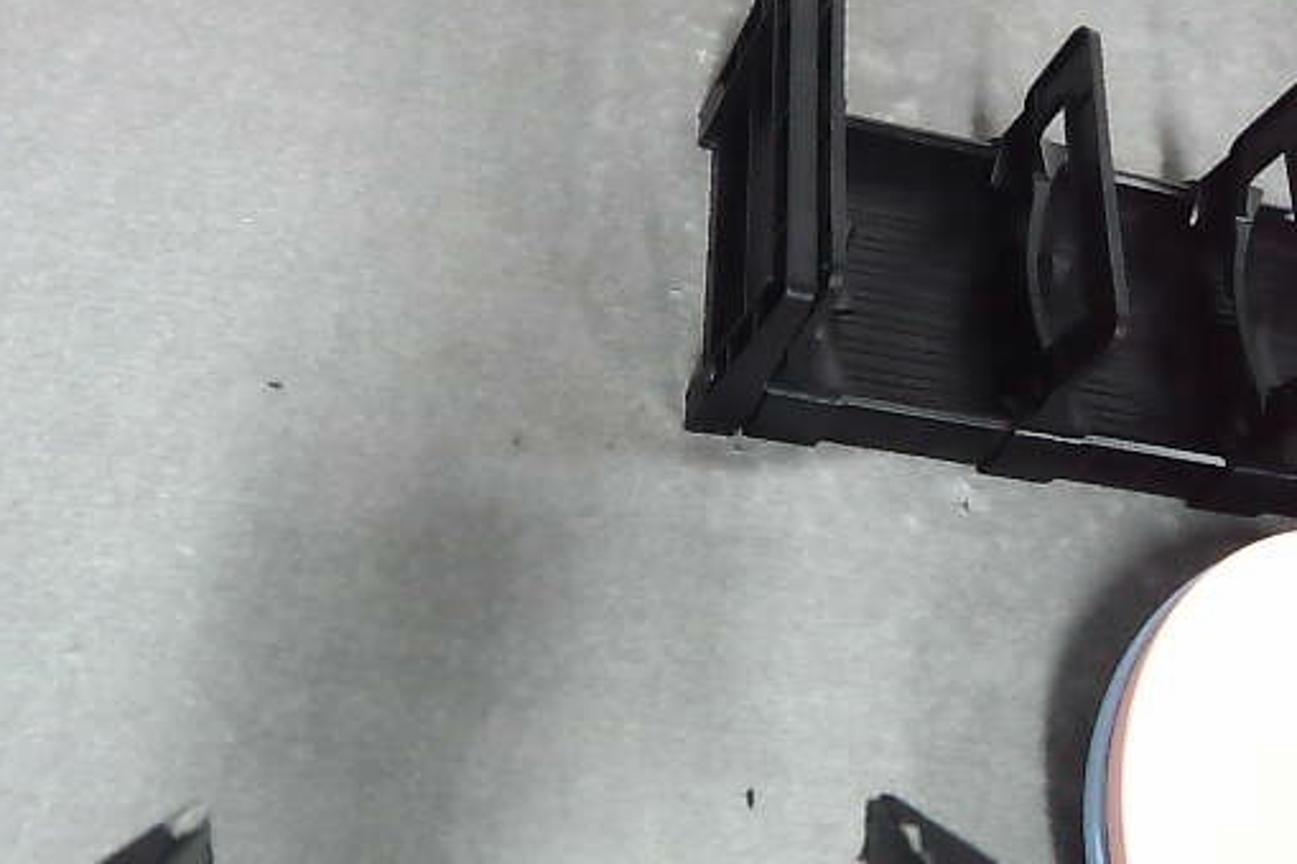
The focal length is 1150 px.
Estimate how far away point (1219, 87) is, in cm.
45.9
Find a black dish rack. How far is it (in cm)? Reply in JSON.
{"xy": [979, 276], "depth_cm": 39.7}
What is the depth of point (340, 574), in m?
0.326
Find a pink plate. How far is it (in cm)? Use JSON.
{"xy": [1234, 765], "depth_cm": 36.2}
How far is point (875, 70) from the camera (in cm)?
42.6
